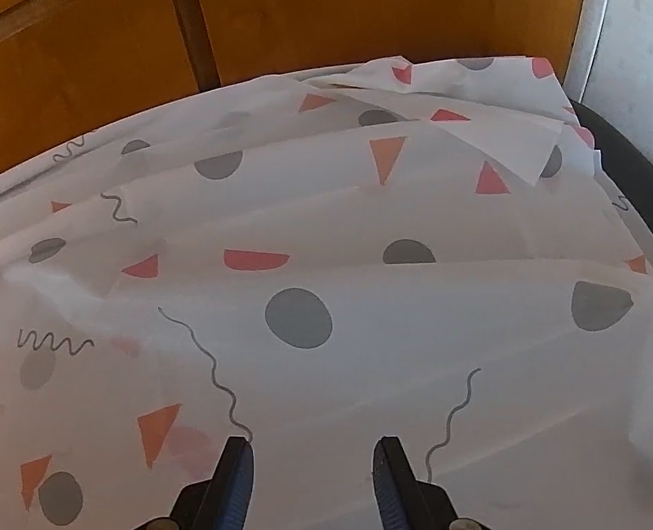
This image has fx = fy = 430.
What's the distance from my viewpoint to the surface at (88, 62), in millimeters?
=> 283 mm
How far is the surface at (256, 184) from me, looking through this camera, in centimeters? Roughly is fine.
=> 26 cm
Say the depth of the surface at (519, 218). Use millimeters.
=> 258 mm
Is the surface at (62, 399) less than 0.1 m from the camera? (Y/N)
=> N
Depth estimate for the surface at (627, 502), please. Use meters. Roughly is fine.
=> 0.15 m
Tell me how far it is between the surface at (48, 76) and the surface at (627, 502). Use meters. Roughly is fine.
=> 0.49 m
